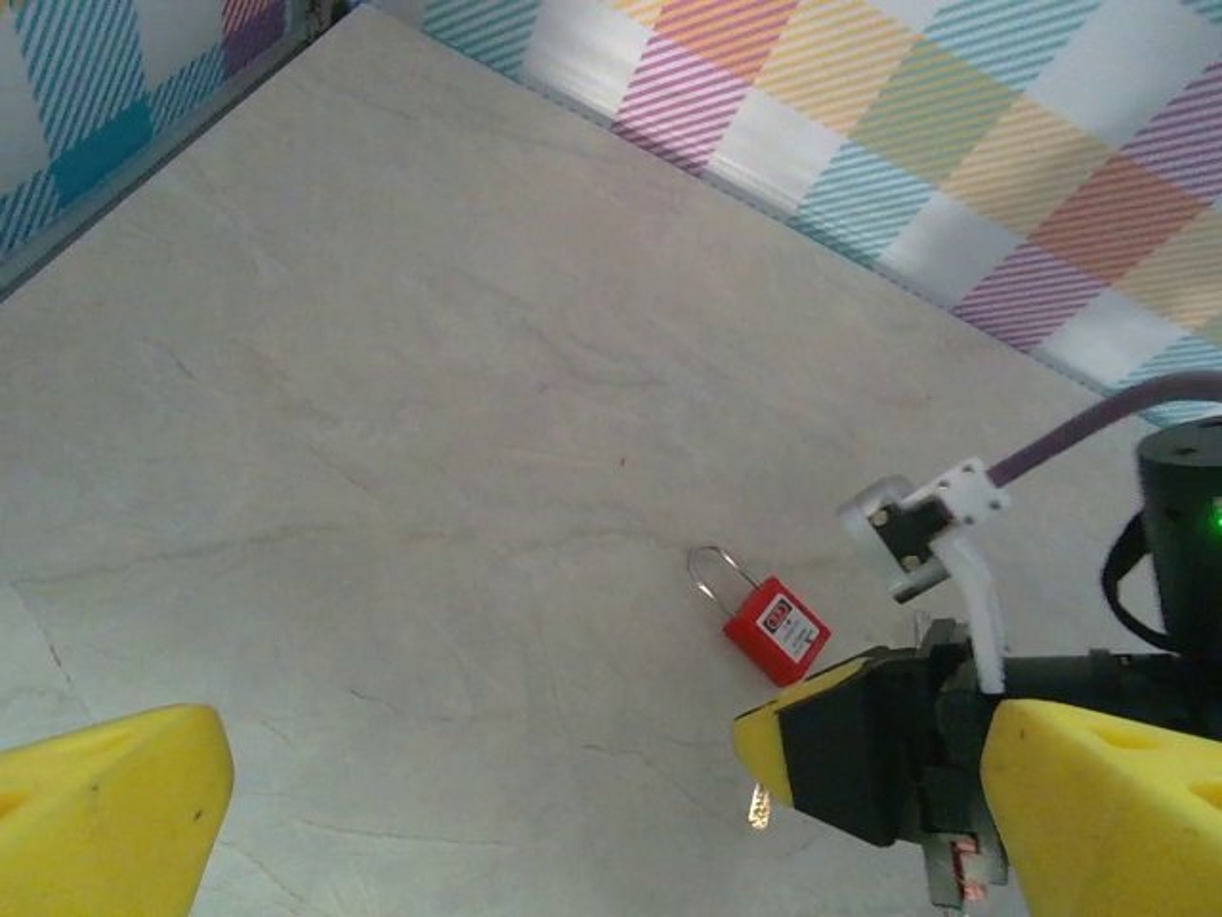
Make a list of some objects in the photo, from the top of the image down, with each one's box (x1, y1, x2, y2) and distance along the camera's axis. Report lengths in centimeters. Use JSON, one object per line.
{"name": "colorful checkered cloth", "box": [422, 0, 1222, 392], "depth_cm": 57.9}
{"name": "colorful checkered cloth", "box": [0, 0, 288, 262], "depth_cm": 42.0}
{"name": "red padlock", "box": [687, 544, 831, 688], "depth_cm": 39.6}

